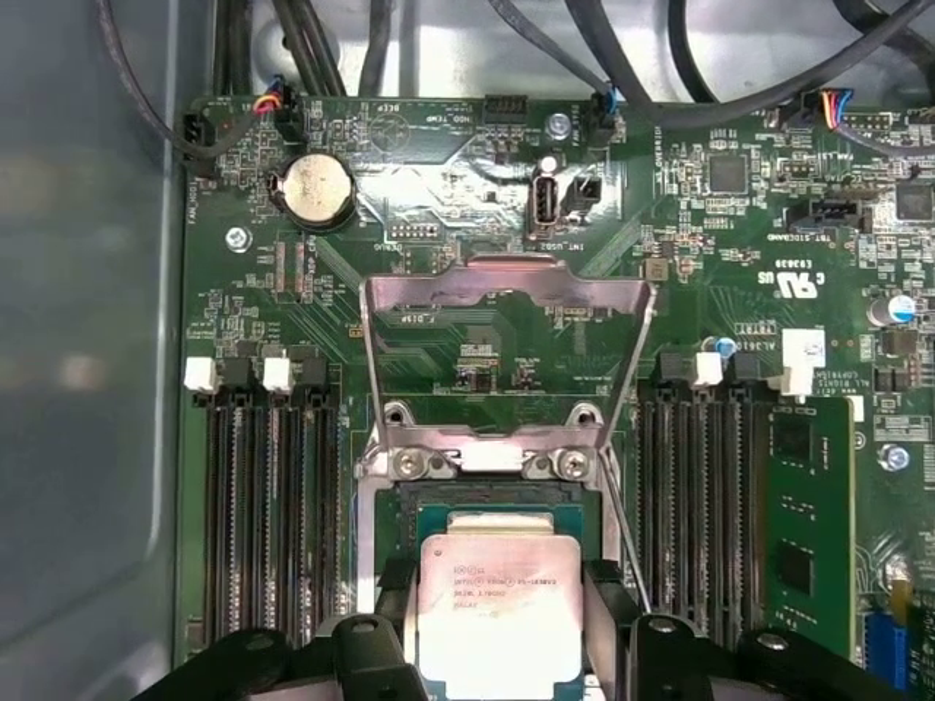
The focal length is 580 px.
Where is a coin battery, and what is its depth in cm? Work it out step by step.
Position in the image: (317, 192)
Edge pixels: (294, 159), (338, 228)
Apparent span = √((338 - 294)² + (228 - 159)²) = 82 px
Actual span ≈ 2.3 cm
Distance from the camera = focal length × actual span / apparent span = 580 × 2.3 / 82 = 16.3 cm
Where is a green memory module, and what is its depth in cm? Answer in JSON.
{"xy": [804, 527], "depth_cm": 14.9}
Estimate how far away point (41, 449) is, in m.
0.12
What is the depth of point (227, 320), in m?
0.17
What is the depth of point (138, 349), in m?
0.15
